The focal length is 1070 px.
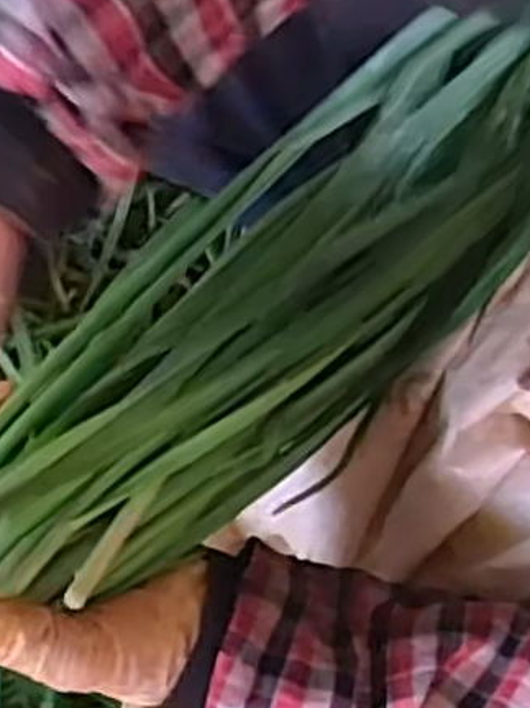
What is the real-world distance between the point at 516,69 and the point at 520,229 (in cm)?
8.1

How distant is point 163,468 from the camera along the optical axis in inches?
14.32

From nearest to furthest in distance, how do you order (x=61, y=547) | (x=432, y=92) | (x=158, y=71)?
(x=158, y=71) → (x=61, y=547) → (x=432, y=92)

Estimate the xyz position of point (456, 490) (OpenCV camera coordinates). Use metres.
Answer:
(0.077, 0.055, 0.436)

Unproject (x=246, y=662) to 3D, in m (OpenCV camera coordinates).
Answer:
(-0.006, 0.108, 0.370)

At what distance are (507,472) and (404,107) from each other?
0.507 ft

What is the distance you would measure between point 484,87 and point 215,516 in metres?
0.221

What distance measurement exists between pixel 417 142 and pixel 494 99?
0.160 ft

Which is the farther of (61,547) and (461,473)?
(461,473)

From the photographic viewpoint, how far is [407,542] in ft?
1.501

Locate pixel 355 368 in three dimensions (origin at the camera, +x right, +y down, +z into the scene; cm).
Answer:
(3.4, 0.6, 40.6)

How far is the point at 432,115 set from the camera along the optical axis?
456 mm

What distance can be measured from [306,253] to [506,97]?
0.136 meters

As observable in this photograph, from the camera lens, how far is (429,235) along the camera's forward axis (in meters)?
0.424

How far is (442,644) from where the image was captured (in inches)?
15.16

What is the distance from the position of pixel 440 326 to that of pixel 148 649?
0.576 ft

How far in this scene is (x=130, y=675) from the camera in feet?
1.179

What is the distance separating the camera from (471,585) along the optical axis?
1.435 ft

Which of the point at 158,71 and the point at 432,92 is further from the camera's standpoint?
the point at 432,92

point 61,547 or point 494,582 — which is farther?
point 494,582

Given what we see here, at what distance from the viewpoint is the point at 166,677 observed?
14.61 inches

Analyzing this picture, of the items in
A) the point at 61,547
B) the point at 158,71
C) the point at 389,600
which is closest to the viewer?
the point at 158,71

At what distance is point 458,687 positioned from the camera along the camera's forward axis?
390 millimetres
